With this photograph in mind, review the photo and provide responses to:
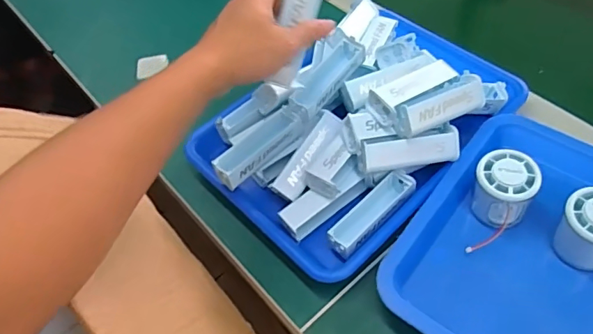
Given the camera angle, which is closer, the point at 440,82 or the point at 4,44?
the point at 440,82

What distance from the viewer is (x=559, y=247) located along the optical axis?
45.8 centimetres

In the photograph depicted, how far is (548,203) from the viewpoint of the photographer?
486 mm

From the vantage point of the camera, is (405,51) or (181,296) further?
(405,51)

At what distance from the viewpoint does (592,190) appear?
0.425 meters

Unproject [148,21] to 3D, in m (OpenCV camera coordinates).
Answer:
(-0.283, -0.282, 0.990)

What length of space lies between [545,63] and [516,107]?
23.70 inches

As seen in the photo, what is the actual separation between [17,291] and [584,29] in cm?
107.0

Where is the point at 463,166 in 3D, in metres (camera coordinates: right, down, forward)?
(0.169, -0.001, 0.488)

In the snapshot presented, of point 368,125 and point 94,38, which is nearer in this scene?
point 368,125

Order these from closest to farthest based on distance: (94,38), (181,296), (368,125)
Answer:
(181,296)
(368,125)
(94,38)

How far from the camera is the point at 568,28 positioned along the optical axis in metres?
0.989

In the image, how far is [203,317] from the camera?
0.433 m

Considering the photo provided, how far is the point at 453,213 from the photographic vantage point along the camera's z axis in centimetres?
48.8

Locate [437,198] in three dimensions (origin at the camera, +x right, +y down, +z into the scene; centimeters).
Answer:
(14.0, 3.0, 47.4)

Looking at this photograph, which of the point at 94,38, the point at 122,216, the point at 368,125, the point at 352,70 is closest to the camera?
the point at 122,216

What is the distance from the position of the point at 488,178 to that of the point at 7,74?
4.338 ft

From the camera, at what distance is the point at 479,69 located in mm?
580

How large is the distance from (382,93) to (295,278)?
19.8cm

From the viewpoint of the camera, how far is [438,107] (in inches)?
18.74

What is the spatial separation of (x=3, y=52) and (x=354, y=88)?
1.089 meters

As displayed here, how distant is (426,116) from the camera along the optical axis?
18.35 inches

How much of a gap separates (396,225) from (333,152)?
0.314 feet
